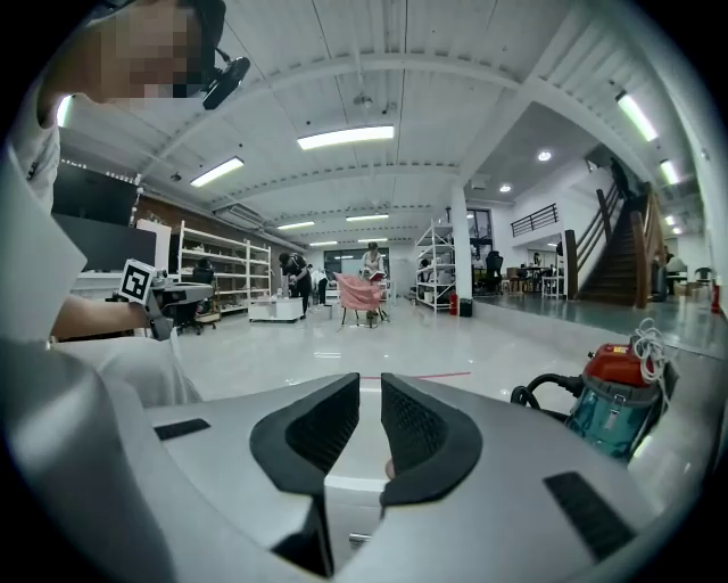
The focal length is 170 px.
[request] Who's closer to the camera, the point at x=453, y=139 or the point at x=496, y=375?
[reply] the point at x=496, y=375
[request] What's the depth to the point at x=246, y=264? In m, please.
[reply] 4.18 metres
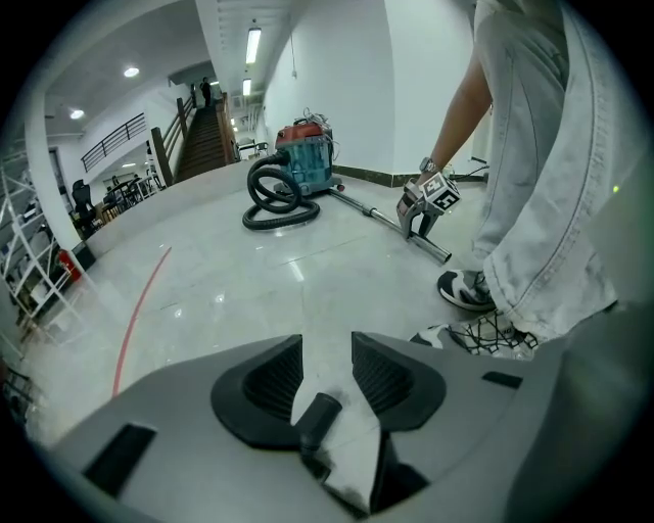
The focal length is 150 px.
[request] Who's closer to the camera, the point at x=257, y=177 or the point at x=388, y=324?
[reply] the point at x=388, y=324
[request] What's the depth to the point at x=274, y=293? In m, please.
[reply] 0.34 metres
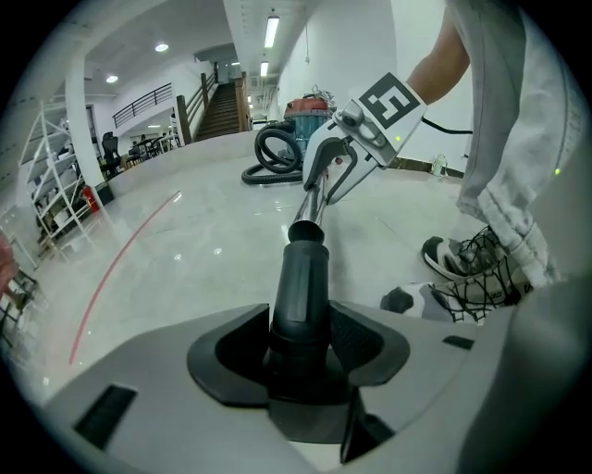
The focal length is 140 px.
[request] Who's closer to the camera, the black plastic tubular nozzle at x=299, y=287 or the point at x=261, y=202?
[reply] the black plastic tubular nozzle at x=299, y=287
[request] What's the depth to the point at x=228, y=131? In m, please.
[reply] 2.79 metres
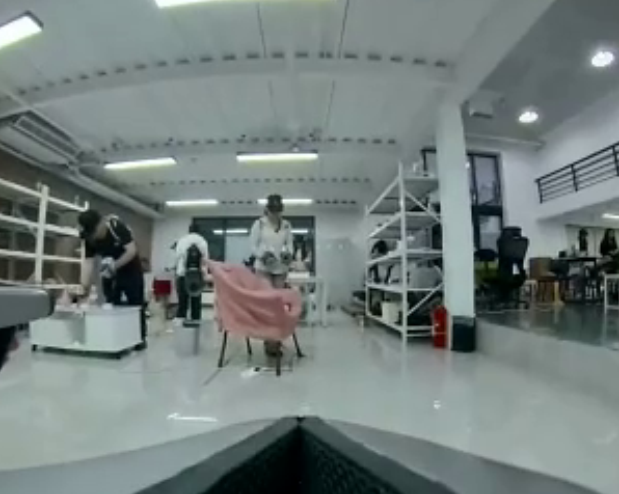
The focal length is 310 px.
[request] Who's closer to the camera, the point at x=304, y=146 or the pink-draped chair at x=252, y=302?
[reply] the pink-draped chair at x=252, y=302
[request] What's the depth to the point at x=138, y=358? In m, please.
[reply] 2.47 metres
